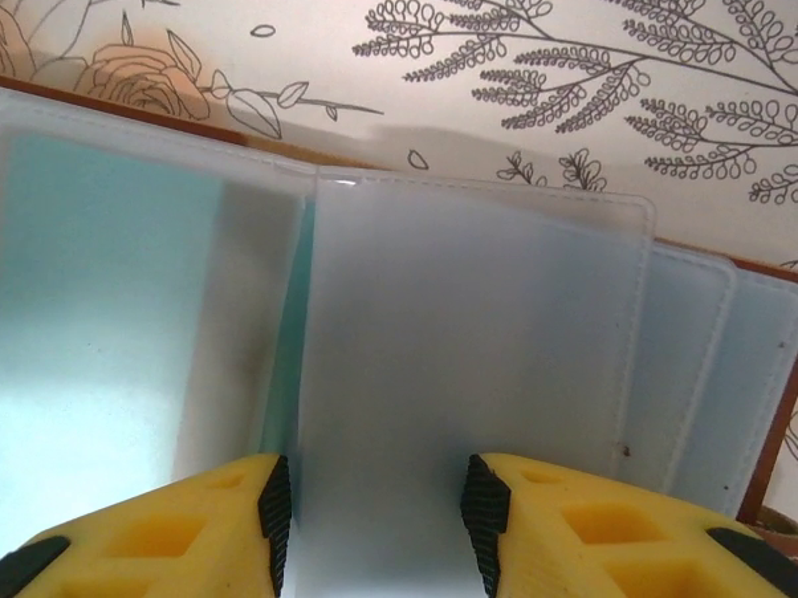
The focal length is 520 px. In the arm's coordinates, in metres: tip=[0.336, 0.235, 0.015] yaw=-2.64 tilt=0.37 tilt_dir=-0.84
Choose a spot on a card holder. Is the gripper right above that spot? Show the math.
Card holder: pixel (689, 289)
Going straight down, the gripper lands at: (384, 476)
Offset right in the picture ≈ 0.054 m
Offset up in the picture ≈ 0.033 m
Picture right, in the arm's axes = (cos(yaw), sin(yaw)) = (cos(-2.64), sin(-2.64)) = (-0.877, -0.481)
Picture up, in the arm's axes = (-sin(yaw), cos(yaw)) = (0.481, -0.877)
Move = offset right * picture right + offset up * picture up = 0.054 * (-0.877, -0.481) + 0.033 * (0.481, -0.877) = (-0.031, -0.055) m
New position = tip + move = (0.336, 0.235) + (-0.031, -0.055) = (0.305, 0.180) m
Length of the move = sqrt((-0.031)^2 + (-0.055)^2) = 0.063 m
Lined up (within 0.02 m)? 0.063 >= 0.02, so no
